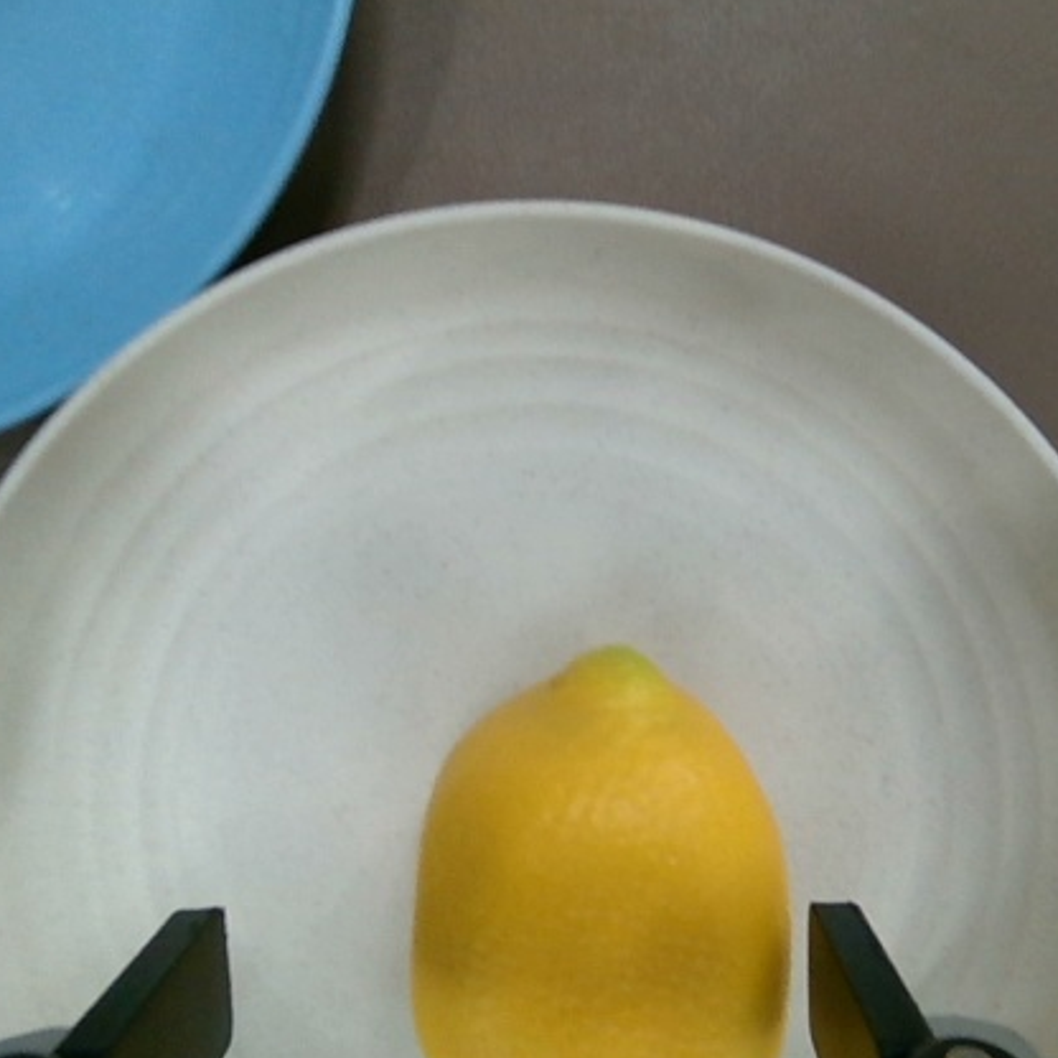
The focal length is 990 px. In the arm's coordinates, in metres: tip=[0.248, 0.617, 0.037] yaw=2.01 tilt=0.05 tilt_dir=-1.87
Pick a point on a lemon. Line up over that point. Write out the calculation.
Lemon: pixel (604, 929)
Spot straight below the gripper: (518, 921)
Offset right in the image ~ 0.014 m
Offset up in the image ~ 0.001 m
Image right, in the arm's axes = (cos(yaw), sin(yaw)) = (cos(2.01), sin(2.01)) = (-0.425, 0.905)
Image up, in the arm's axes = (-sin(yaw), cos(yaw)) = (-0.905, -0.425)
Move = offset right * image right + offset up * image up = 0.014 * (-0.425, 0.905) + 0.001 * (-0.905, -0.425) = (-0.007, 0.012) m
Target = tip + move = (0.248, 0.617) + (-0.007, 0.012) = (0.241, 0.629) m
Distance to move = sqrt((-0.007)**2 + 0.012**2) = 0.014 m
Lined up to begin with (within 0.02 m)? 0.014 < 0.02, so yes
